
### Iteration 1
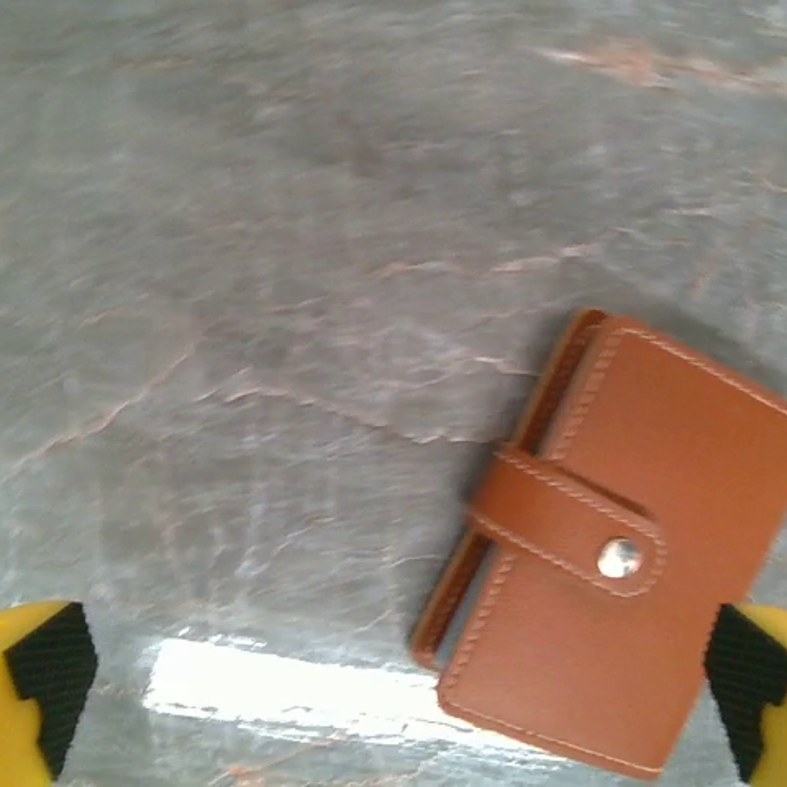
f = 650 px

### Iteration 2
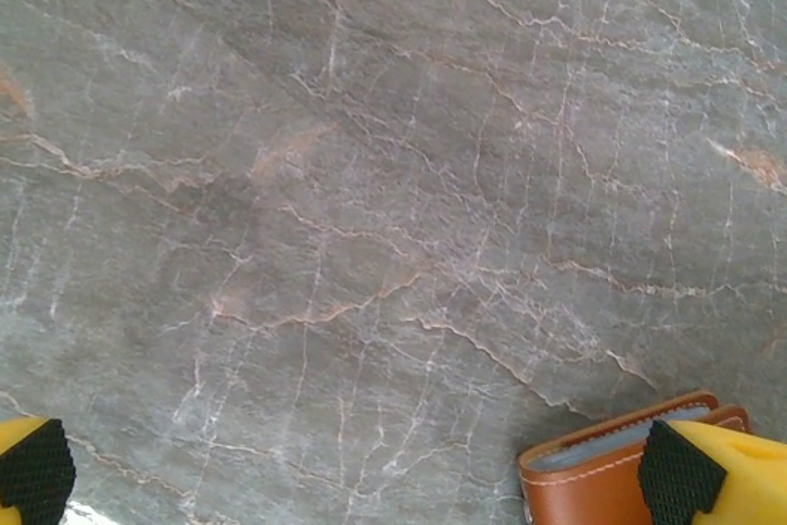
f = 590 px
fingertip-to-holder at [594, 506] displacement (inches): right 2.7; down 2.8; forward 1.9
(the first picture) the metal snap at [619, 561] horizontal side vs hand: right
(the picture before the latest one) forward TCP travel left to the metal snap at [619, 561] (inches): 2.0
